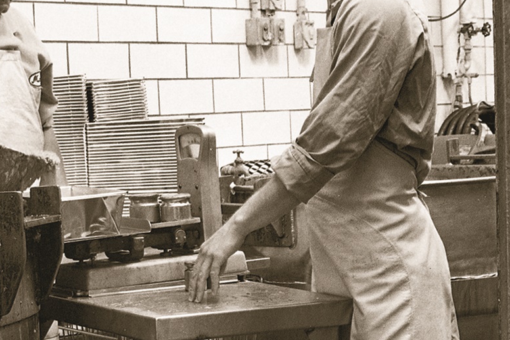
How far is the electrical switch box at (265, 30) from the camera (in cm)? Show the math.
Edges: (245, 31), (284, 31)
Actual size ≈ 20.7 cm
Size in the image = 284 − 245 = 39 px
Focal length ≈ 900 px
Depth = focal length × actual size / size in the image = 900 × 20.7 / 39 = 477.7 cm
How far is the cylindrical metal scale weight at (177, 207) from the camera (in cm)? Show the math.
Edges: (159, 207), (191, 207)
Actual size ≈ 8.3 cm
Size in the image = 191 − 159 = 32 px
Depth = focal length × actual size / size in the image = 900 × 8.3 / 32 = 233.4 cm
